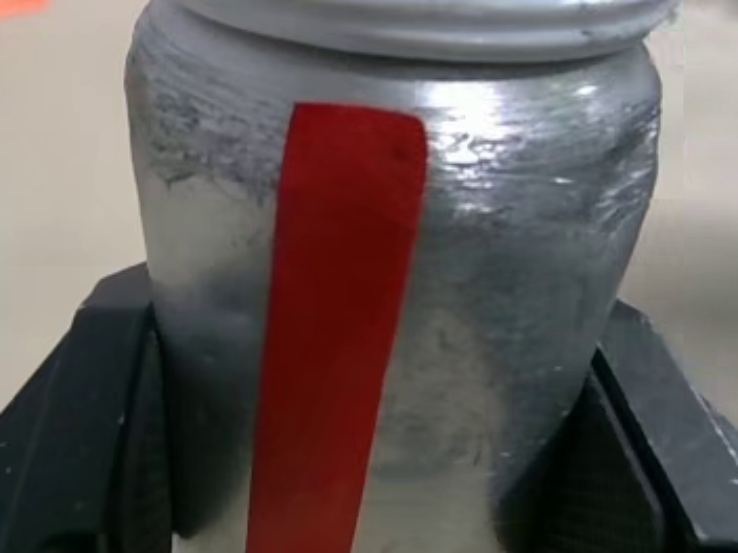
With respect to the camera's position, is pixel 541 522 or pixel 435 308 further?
pixel 541 522

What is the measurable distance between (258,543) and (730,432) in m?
0.040

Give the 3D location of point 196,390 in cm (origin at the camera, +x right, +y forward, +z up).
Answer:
(-1.5, 7.0, -1.0)

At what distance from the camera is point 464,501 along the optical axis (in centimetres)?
7.2

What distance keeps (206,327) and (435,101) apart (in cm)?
2.5

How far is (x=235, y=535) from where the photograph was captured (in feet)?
0.244

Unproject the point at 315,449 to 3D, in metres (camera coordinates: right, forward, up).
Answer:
(-0.004, 0.066, -0.014)

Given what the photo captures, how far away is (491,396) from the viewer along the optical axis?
65 mm

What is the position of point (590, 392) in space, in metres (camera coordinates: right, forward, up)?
(0.019, 0.073, -0.010)

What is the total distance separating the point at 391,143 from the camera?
56 millimetres

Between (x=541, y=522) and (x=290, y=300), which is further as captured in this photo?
(x=541, y=522)

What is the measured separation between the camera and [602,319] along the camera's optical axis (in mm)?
69

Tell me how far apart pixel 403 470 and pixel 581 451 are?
0.055 feet

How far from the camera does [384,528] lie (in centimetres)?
7.1

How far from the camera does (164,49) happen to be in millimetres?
61

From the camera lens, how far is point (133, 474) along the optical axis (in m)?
0.063

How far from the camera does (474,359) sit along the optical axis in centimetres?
6.3

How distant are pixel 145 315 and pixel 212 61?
27 mm

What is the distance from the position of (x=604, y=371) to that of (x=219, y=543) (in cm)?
3.8
